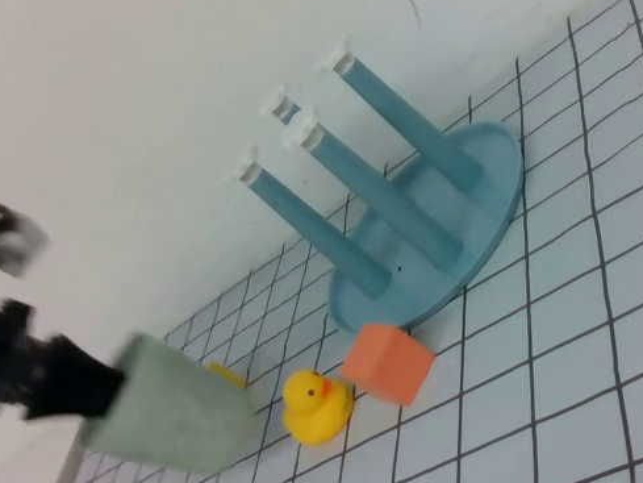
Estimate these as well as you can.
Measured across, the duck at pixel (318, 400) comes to 3.8 centimeters.
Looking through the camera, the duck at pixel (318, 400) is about 44.3 centimeters away.
